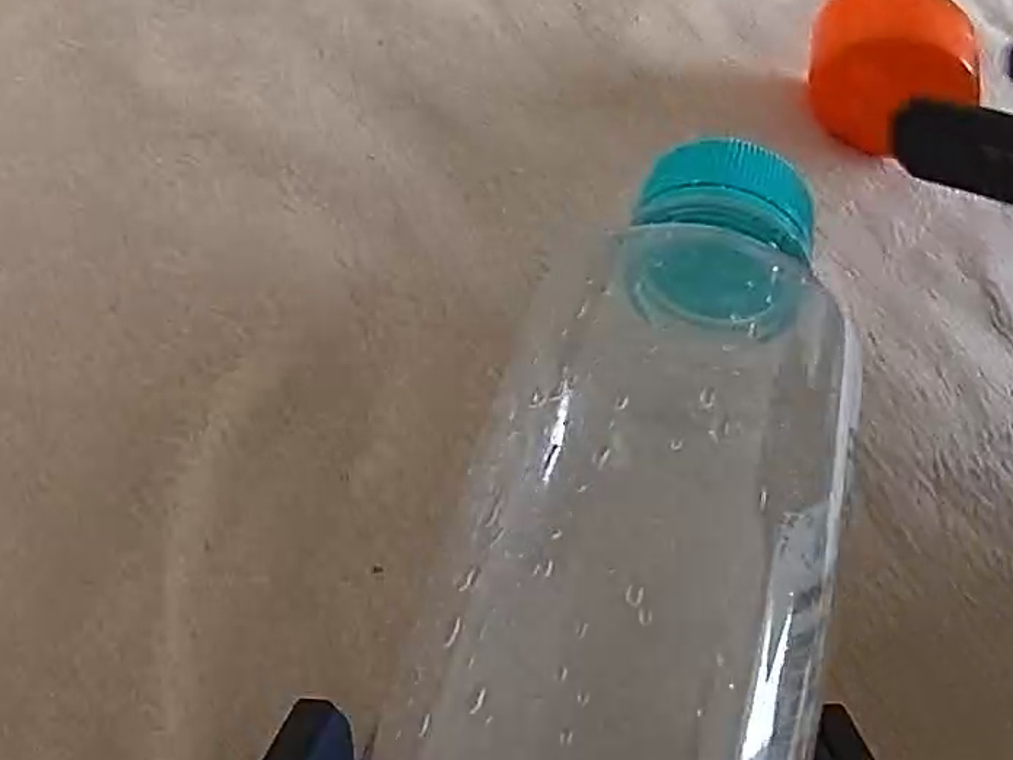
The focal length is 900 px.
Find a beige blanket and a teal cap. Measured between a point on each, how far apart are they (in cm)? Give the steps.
Beige blanket: pixel (125, 374), depth ≈ 14.8 cm
Teal cap: pixel (729, 192), depth ≈ 13.8 cm
Difference across the image ≈ 10.9 cm
Depth difference = 14.8 - 13.8 = 1.0 cm
Distance = √(difference across the image² + depth difference²) = √(10.9² + 1.0²) = 10.9 cm
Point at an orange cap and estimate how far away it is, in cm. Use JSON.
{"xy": [890, 54], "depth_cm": 18.8}
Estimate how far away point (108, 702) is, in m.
0.12
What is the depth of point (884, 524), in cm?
16.9
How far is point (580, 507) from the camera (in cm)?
10.0
